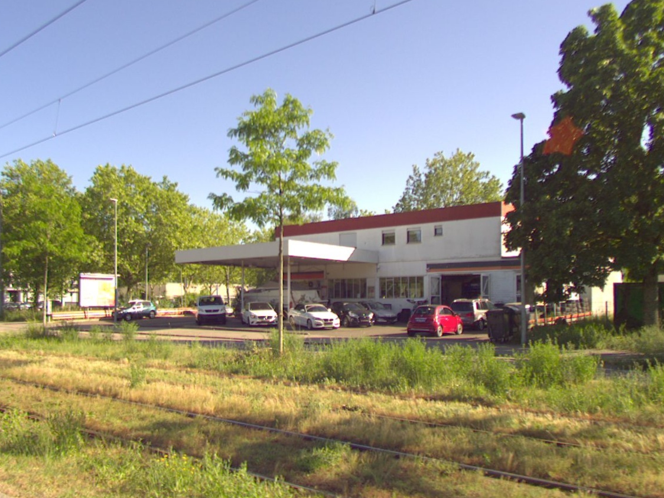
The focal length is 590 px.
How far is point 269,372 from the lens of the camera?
37.2ft

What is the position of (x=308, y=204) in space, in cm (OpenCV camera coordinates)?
(-59, -100, 1364)

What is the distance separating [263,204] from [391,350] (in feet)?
16.6

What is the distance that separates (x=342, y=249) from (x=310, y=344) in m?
25.4

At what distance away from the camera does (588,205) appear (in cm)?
2174

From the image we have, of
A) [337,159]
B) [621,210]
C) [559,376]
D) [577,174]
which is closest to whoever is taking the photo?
[559,376]

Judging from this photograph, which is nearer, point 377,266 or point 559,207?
point 559,207

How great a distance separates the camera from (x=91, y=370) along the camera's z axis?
35.8 ft

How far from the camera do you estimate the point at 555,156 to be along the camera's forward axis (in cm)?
2404

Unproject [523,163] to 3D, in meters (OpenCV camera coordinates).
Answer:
(7.31, -3.18, 23.97)

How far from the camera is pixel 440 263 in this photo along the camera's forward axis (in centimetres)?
3986

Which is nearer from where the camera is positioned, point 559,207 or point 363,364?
point 363,364

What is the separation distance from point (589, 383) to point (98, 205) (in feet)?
158

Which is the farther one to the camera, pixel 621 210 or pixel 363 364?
pixel 621 210

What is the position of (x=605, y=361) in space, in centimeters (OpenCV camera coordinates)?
(458, 186, 1043)

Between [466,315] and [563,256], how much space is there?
1157cm

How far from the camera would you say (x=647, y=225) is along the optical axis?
21.1 m

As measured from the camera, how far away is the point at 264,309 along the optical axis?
35160mm

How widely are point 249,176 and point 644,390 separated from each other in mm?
8718

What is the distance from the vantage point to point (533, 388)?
9101 millimetres

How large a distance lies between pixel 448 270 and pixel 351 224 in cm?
823

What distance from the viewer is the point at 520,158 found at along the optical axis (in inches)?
1074

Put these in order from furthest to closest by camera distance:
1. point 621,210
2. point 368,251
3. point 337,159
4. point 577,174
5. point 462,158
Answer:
point 462,158
point 368,251
point 577,174
point 621,210
point 337,159
